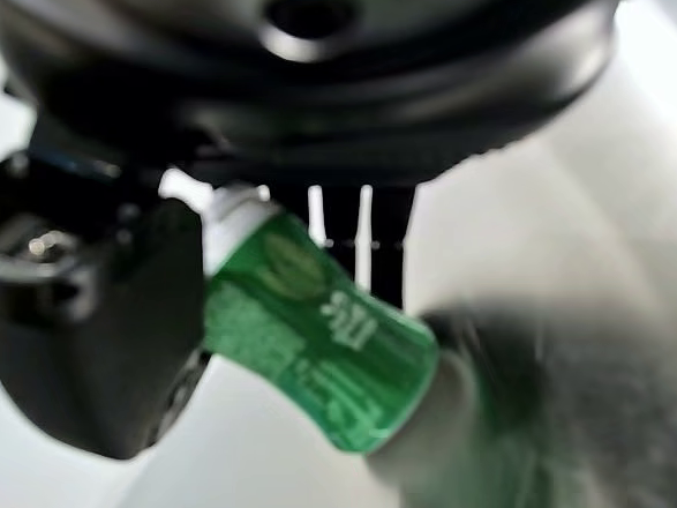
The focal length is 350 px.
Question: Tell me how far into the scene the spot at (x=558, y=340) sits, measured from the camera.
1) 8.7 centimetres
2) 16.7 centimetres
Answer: 2

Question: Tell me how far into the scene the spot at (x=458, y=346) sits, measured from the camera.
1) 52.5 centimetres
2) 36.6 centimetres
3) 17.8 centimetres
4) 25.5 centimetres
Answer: 3

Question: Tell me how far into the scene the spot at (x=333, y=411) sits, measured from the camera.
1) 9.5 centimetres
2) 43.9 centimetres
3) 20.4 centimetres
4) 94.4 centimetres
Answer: 1

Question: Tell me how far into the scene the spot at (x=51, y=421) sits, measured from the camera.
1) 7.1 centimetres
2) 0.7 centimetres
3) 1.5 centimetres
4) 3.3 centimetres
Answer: 1

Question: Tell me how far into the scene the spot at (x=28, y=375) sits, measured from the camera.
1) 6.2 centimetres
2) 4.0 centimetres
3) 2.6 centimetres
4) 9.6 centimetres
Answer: 1

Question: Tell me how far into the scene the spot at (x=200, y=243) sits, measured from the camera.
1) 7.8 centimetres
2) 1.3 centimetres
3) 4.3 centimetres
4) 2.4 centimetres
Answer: 1

